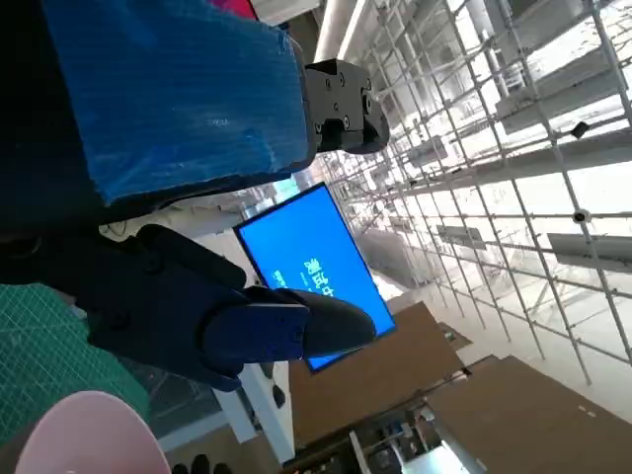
| more distant: the spot at pixel column 443, row 364 or the spot at pixel column 583, row 39 | spot at pixel column 443, row 364 |
| more distant: the bowl located at column 88, row 434 or the spot at pixel column 540, row 209 | spot at pixel column 540, row 209 |
| more distant: the spot at pixel column 527, row 330 or the blue screen located at column 311, row 267 | spot at pixel column 527, row 330 |
| more distant: the spot at pixel column 521, row 294 or the spot at pixel column 611, row 445 | spot at pixel column 521, row 294 |
| measured depth of the spot at pixel column 582, row 160 (feet) | 8.1 |
| point-to-point distance the bowl located at column 88, row 434–the blue screen located at column 311, row 267 (feet) | 3.4 |
| range the spot at pixel column 582, row 160 to the spot at pixel column 611, row 445 (feet) | 5.5 |
| distance the spot at pixel column 443, row 364 to the spot at pixel column 521, row 294 (feet) | 3.7 |
